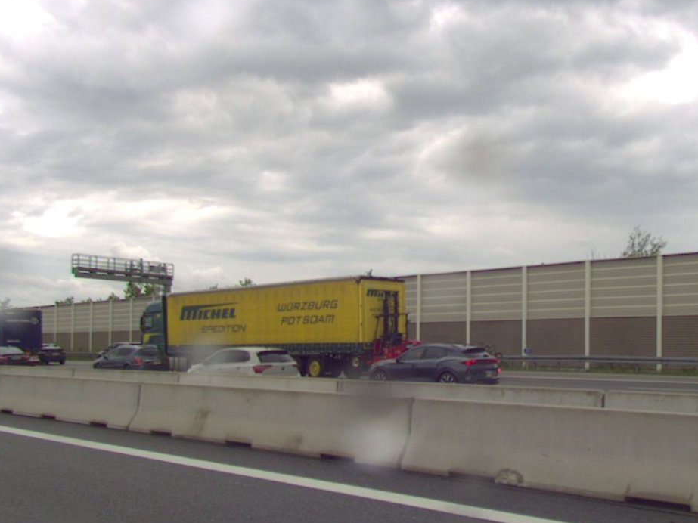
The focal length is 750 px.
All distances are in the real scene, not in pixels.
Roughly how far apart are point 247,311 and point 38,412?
18582 mm

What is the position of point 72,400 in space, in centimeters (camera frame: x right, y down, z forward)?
(-512, 255, 1431)

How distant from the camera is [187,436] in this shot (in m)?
11.2

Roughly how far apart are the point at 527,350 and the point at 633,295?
20.0 ft

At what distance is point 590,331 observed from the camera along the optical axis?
3939 centimetres

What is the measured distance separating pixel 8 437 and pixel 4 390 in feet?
16.0

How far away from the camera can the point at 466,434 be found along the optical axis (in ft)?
25.7

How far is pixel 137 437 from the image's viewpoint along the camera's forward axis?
39.1 feet

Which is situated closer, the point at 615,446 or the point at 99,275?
the point at 615,446

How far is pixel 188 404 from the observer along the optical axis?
11609 millimetres

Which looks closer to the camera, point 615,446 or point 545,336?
point 615,446

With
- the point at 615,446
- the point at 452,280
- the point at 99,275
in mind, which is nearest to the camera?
the point at 615,446

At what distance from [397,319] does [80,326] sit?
2371 inches

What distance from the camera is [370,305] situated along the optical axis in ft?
92.9

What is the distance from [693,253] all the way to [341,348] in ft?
61.8

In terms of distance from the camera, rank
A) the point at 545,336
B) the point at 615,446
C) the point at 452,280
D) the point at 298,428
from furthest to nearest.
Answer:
the point at 452,280
the point at 545,336
the point at 298,428
the point at 615,446

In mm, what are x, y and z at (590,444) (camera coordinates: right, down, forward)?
(2277, 1663, 6826)

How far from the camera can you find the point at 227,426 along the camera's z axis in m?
10.8

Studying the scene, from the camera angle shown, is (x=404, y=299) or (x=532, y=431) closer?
(x=532, y=431)

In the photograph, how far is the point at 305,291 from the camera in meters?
30.9

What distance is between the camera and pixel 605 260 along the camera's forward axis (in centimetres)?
3943

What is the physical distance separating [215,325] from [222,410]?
974 inches

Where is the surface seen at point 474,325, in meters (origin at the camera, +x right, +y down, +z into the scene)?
(7.62, 3.77, 45.06)
